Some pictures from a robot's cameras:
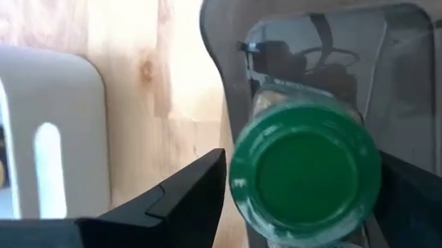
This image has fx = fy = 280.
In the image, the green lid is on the right.
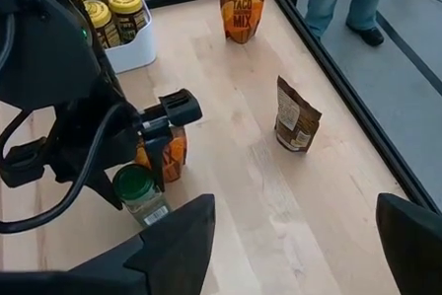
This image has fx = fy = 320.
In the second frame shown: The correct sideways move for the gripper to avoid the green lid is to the right.
